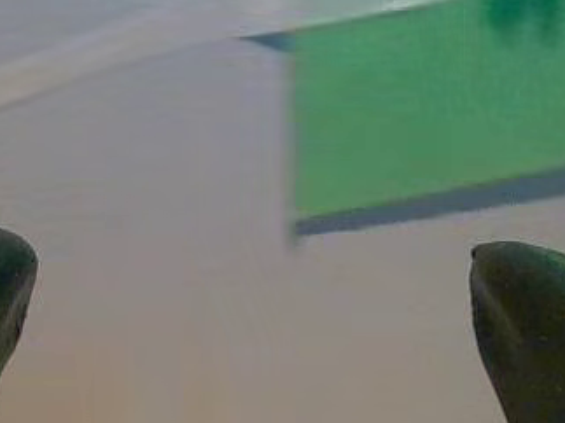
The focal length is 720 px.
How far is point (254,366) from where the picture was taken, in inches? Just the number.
16.0
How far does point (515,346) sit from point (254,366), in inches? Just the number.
12.7
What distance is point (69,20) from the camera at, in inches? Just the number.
10.6
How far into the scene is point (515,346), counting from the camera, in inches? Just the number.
3.7
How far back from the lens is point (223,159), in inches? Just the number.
12.8
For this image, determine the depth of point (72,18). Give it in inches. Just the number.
10.6
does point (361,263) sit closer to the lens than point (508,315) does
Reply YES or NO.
NO
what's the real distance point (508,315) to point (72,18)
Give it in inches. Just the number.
8.9
